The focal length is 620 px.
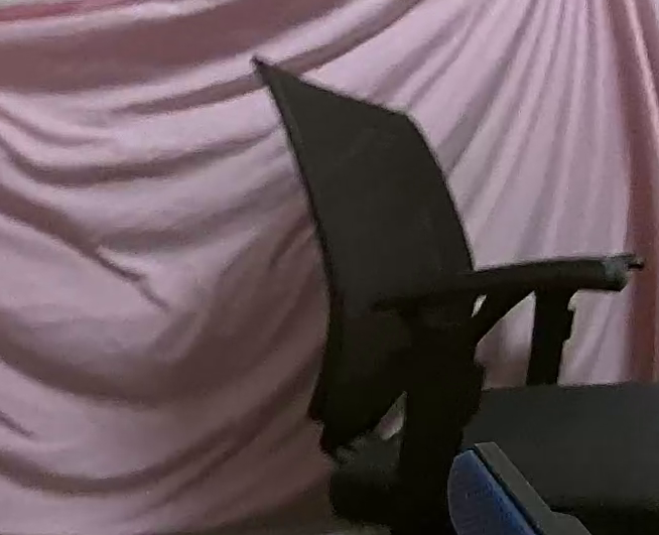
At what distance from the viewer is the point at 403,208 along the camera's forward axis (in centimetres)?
85.3

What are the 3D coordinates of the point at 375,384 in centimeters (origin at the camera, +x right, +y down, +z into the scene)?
(5.6, 13.5, 71.6)

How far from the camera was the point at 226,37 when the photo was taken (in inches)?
40.95

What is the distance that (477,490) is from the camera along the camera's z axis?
105 millimetres

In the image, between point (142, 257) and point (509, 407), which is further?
point (142, 257)

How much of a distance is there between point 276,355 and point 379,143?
38.8 centimetres

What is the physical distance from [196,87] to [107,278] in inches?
14.63

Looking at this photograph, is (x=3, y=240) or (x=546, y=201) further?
(x=546, y=201)

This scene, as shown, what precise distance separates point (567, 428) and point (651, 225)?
1.817 ft

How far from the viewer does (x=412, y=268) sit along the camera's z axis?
80.0 cm

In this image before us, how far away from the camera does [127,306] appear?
1002 millimetres

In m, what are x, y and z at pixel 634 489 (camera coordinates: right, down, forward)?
(0.299, 0.201, 0.511)

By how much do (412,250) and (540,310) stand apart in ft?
1.031

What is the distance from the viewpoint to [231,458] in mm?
1025

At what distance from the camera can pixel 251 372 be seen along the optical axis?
3.367ft

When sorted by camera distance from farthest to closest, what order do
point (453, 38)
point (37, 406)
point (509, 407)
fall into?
point (453, 38), point (37, 406), point (509, 407)

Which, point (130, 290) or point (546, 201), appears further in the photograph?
point (546, 201)

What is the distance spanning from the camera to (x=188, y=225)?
1026 mm

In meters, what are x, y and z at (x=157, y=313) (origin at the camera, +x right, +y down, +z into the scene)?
(-0.285, 0.078, 1.005)

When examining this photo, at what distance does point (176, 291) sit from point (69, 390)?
0.263m

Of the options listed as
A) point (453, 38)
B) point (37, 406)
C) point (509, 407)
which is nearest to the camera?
point (509, 407)

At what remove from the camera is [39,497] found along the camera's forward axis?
3.181 feet

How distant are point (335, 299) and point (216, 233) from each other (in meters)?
0.447
